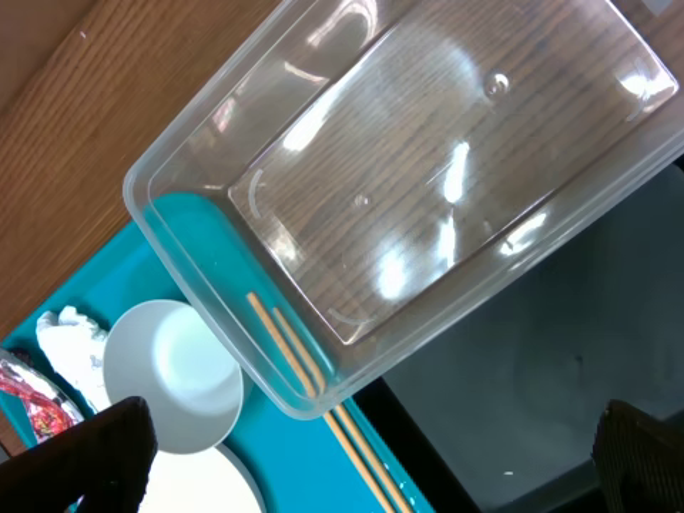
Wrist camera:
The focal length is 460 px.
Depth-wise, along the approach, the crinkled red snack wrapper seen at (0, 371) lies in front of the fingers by 24.2 cm.
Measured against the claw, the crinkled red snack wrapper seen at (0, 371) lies left.
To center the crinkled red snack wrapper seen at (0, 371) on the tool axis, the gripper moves 32.1 cm to the left and 18.3 cm down.
